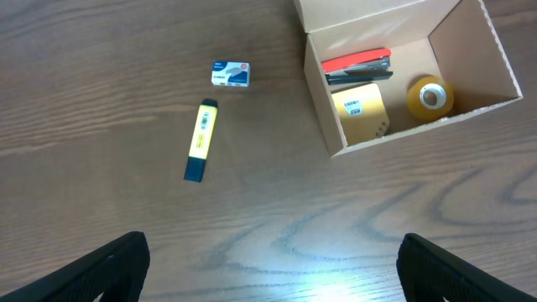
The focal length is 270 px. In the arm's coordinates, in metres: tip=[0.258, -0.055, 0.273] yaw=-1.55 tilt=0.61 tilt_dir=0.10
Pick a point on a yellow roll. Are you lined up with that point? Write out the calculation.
Yellow roll: at (430, 99)
Spot straight below the gripper: (280, 207)
Error right in the picture ≈ 0.201 m
Error up in the picture ≈ 0.146 m
Picture right, in the arm's axes = (cos(yaw), sin(yaw)) = (cos(-1.55), sin(-1.55)) = (0.021, -1.000)
Picture up, in the arm's axes = (-sin(yaw), cos(yaw)) = (1.000, 0.021)
Move = error right · picture right + error up · picture up = 0.201 · (0.021, -1.000) + 0.146 · (1.000, 0.021) = (0.150, -0.198) m
Target = tip + move = (0.258, -0.055) + (0.150, -0.198) = (0.408, -0.253) m
Length of the move = √(0.150² + (-0.198)²) = 0.248 m
Lined up (within 0.02 m)? 0.248 ≥ 0.02, so no
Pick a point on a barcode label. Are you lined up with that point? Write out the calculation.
Barcode label: at (205, 114)
Spot straight below the gripper: (280, 207)
Error right in the picture ≈ -0.105 m
Error up in the picture ≈ 0.126 m
Picture right, in the arm's axes = (cos(yaw), sin(yaw)) = (cos(-1.55), sin(-1.55)) = (0.021, -1.000)
Picture up, in the arm's axes = (-sin(yaw), cos(yaw)) = (1.000, 0.021)
Move = error right · picture right + error up · picture up = -0.105 · (0.021, -1.000) + 0.126 · (1.000, 0.021) = (0.124, 0.108) m
Target = tip + move = (0.258, -0.055) + (0.124, 0.108) = (0.382, 0.053) m
Length of the move = √(0.124² + 0.108²) = 0.164 m
Lined up (within 0.02 m)? 0.164 ≥ 0.02, so no
